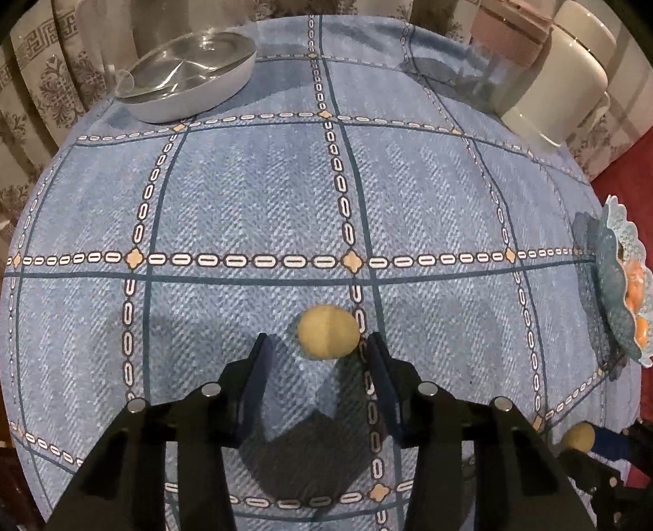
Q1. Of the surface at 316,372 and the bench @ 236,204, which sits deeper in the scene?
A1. The bench @ 236,204

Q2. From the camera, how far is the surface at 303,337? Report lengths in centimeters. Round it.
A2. About 11 cm

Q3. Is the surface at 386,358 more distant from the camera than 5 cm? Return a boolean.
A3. True

